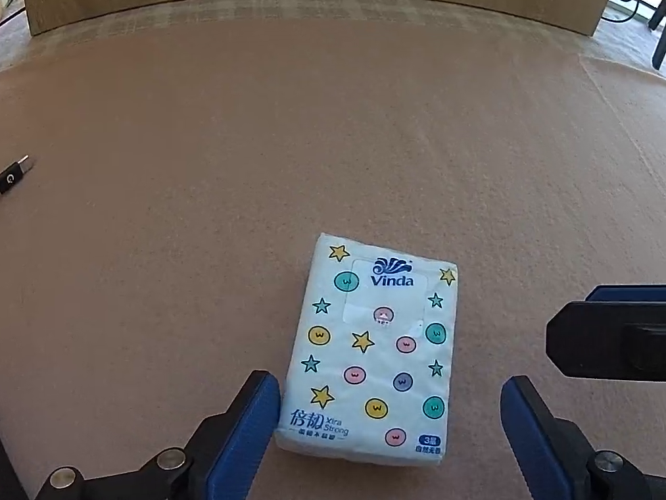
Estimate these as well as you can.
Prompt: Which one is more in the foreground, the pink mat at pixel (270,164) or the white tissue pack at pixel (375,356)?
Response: When the pink mat at pixel (270,164) and the white tissue pack at pixel (375,356) are compared by distance to the camera, the closer is the white tissue pack.

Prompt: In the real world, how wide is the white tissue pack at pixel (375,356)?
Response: In reality, the white tissue pack at pixel (375,356) is 5.2 cm wide.

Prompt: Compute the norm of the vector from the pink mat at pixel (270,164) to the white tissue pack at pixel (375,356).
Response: Going straight from the pink mat at pixel (270,164) to the white tissue pack at pixel (375,356) covers 10.9 cm.

